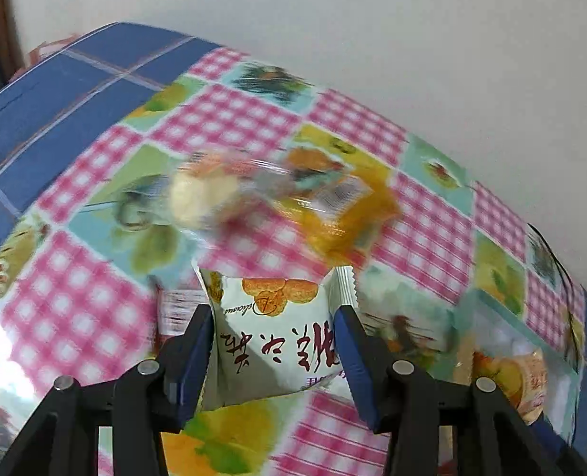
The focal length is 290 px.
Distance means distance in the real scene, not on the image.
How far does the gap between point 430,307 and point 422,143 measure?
0.749 ft

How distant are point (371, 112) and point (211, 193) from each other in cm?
26.5

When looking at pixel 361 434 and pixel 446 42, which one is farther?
pixel 446 42

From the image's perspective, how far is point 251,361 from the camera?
4.28 inches

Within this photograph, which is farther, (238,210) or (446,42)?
(446,42)

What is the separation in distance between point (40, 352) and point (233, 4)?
482mm

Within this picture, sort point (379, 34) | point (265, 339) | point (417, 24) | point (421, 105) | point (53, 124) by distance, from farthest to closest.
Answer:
point (421, 105) → point (379, 34) → point (417, 24) → point (53, 124) → point (265, 339)

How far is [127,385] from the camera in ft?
0.20

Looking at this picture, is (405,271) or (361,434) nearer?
(361,434)

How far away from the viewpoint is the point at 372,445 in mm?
180

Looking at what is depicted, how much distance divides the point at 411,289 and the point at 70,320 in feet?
0.94

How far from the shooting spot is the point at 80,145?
0.762ft

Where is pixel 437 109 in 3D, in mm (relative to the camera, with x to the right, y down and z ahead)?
(194, -170, 329)

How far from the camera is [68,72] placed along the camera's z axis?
0.28m

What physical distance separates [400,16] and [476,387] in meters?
0.38

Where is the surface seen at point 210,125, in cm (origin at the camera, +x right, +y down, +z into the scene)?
(-8.5, -11.8, 28.2)

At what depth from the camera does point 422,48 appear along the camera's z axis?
0.28 meters

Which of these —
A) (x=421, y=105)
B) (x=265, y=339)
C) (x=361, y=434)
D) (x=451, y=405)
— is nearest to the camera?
(x=451, y=405)

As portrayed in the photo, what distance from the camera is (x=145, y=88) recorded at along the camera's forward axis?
293mm

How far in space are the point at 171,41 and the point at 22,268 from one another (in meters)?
0.40

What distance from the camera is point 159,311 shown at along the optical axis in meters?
0.17

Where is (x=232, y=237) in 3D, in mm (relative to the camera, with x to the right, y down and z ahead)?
(-49, 0, 233)

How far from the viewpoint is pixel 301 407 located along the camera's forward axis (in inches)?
7.26
